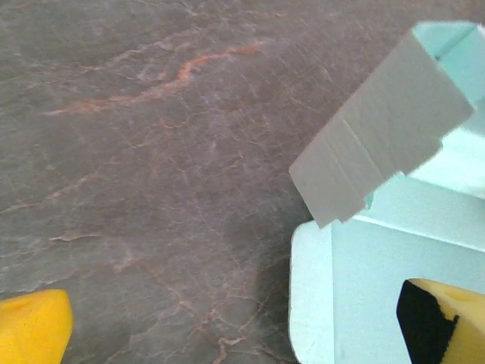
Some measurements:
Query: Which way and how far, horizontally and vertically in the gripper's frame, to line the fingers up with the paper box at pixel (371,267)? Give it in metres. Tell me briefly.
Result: The gripper should go 0.088 m right and 0.076 m down.
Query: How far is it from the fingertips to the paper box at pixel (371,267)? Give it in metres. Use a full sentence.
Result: The Euclidean distance from the gripper fingertips to the paper box at pixel (371,267) is 0.153 m.
